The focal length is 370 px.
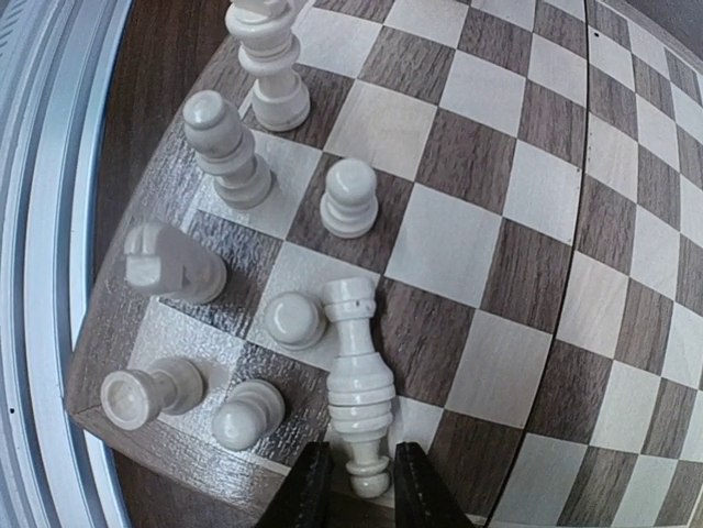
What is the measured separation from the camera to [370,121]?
115 mm

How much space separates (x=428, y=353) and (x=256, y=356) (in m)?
0.048

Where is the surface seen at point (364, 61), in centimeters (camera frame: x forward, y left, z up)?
(12.0, -0.3, 7.1)

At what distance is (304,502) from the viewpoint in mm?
65

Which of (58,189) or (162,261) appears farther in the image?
(58,189)

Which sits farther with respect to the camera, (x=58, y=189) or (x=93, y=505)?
(x=58, y=189)

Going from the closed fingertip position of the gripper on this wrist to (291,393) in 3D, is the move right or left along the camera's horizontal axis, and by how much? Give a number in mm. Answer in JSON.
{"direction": "left", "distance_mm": 20}

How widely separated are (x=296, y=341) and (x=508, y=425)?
0.231 ft

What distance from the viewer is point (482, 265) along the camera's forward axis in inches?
4.23

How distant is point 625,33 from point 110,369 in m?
0.273

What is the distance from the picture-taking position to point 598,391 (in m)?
0.102

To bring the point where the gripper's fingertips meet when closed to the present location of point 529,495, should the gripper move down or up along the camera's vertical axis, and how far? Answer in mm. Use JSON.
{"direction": "down", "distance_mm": 21}

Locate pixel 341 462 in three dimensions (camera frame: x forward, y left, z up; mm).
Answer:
(95, 4, -57)

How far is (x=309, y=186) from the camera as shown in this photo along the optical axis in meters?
0.109

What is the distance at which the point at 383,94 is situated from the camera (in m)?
0.117

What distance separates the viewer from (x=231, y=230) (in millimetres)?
106

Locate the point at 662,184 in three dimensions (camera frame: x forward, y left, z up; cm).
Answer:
(12.0, -13.1, 3.3)

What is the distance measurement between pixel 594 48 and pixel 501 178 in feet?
0.326

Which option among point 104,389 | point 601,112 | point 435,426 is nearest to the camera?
point 104,389

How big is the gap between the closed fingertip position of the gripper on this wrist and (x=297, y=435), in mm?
20

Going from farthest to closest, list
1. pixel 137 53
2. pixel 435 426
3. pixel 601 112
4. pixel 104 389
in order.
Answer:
pixel 137 53, pixel 601 112, pixel 435 426, pixel 104 389

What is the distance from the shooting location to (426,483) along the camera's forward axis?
70mm

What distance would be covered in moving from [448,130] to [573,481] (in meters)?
0.126

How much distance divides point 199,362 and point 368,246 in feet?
0.195

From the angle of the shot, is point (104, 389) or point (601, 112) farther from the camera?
point (601, 112)

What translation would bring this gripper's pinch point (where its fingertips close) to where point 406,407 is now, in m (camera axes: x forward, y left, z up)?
(0.006, -0.012, 0.013)

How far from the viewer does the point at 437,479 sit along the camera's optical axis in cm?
7.1
